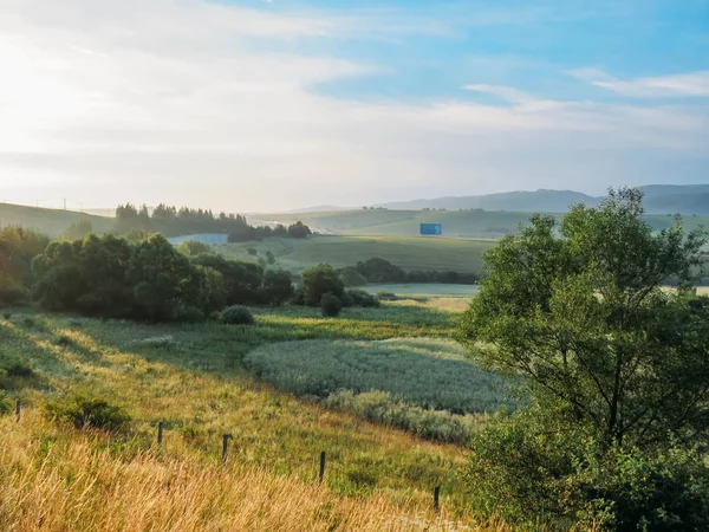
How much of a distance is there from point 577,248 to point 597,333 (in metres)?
3.86

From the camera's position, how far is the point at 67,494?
673cm

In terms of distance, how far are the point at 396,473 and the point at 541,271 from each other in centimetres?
909

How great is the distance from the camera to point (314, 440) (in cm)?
2358

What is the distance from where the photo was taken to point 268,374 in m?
40.7

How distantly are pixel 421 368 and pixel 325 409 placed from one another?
13.9 meters

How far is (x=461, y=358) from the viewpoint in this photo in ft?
158

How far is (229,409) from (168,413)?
3.08 m

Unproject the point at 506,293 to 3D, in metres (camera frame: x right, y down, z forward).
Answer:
(5.71, 1.05, 22.41)

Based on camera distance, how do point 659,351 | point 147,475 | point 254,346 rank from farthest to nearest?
point 254,346
point 659,351
point 147,475

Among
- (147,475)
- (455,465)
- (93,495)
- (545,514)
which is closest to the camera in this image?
(93,495)

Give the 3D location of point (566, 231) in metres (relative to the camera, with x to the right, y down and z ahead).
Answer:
(7.96, -1.31, 22.34)

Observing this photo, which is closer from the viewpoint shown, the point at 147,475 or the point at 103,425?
the point at 147,475

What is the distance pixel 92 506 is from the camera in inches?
276

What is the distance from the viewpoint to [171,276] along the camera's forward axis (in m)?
68.1

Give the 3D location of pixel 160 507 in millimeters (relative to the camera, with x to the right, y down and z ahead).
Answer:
(-2333, 2900, 7145)

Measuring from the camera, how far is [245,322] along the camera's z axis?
228 ft

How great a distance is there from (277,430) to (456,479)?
801cm

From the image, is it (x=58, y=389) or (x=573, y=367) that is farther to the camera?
(x=58, y=389)

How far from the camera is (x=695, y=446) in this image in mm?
18500

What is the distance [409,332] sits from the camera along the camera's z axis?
66625mm

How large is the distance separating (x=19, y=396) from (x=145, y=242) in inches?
1872

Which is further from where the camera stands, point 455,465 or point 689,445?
point 455,465
